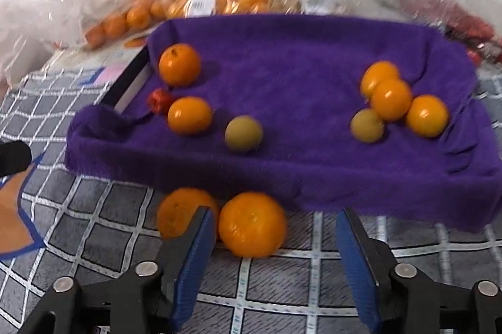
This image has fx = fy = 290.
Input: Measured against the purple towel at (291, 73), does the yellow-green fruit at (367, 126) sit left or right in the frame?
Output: right
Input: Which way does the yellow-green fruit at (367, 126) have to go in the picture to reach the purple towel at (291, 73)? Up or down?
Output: up
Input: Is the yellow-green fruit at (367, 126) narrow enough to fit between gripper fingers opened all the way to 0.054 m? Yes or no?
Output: yes
